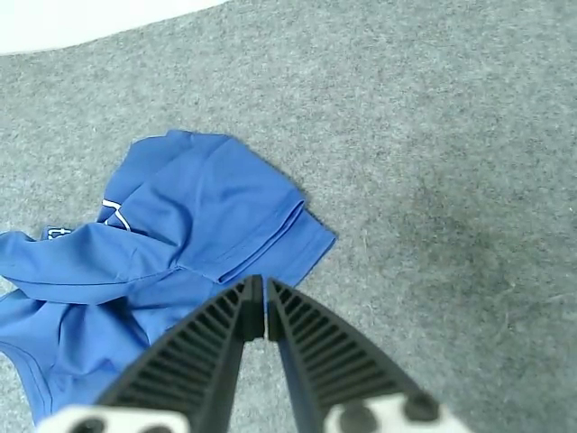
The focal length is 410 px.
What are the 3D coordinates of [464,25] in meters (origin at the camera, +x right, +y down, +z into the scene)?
(0.165, -0.178, 0.380)

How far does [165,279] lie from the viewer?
13.80 inches

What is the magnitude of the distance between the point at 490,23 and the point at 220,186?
28.9 centimetres

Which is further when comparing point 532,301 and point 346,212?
point 346,212

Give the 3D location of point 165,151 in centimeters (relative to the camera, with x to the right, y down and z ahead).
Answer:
(-11.5, -6.3, 38.5)

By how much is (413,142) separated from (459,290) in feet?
0.427

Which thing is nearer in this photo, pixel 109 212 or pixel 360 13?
pixel 109 212

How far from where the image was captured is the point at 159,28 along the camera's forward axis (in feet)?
1.532

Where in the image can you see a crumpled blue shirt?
(172,262)

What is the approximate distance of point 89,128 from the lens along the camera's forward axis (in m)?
0.442

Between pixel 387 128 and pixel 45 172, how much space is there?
35.5cm

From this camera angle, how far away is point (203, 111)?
0.414 metres

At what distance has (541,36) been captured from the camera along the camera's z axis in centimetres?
35.9

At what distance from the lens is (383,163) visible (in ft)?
1.158

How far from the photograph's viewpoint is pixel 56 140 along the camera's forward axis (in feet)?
1.464

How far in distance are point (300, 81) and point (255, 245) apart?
0.564ft

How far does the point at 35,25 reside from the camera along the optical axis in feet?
1.552

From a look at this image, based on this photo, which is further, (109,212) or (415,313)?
(109,212)
